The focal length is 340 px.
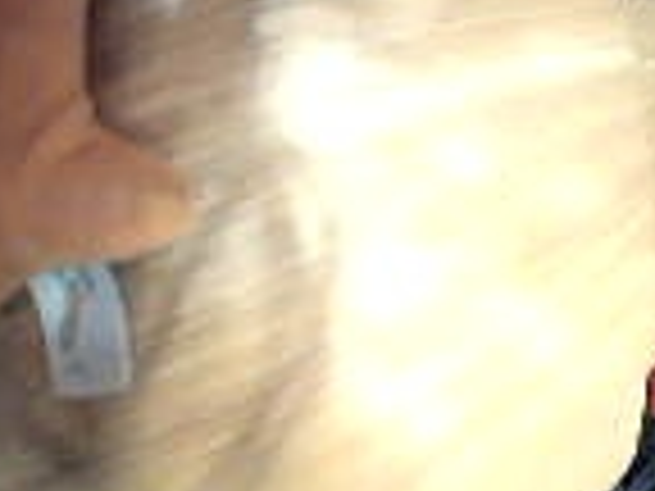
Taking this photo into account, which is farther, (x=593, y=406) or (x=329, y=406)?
(x=593, y=406)

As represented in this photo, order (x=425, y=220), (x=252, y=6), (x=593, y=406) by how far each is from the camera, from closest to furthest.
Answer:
(x=252, y=6)
(x=425, y=220)
(x=593, y=406)

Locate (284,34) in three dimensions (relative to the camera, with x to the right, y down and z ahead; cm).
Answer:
(-1.3, -5.3, 7.9)

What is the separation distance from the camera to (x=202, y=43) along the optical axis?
7.6 cm

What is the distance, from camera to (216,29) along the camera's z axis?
7.6 cm

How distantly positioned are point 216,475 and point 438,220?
0.364 ft

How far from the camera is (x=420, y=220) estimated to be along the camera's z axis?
0.10m

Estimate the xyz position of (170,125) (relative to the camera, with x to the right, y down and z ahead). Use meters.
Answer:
(-0.039, -0.028, 0.080)

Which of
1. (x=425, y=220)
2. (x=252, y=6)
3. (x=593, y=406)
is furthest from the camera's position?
(x=593, y=406)

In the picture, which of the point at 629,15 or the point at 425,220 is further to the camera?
the point at 629,15

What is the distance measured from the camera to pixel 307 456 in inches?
4.23

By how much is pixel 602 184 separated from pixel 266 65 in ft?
0.43

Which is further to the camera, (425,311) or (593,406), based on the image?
(593,406)

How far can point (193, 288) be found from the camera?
0.294 ft

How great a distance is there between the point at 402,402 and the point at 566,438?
0.384ft

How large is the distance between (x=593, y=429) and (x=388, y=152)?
0.656 ft

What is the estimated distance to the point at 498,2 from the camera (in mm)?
85

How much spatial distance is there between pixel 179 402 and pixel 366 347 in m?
0.06

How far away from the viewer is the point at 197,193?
0.278 ft

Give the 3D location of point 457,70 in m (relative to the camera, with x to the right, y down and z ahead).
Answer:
(0.036, -0.052, 0.088)

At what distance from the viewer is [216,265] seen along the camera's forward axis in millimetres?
89

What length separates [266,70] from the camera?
8.1 cm

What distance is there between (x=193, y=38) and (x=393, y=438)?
137 mm
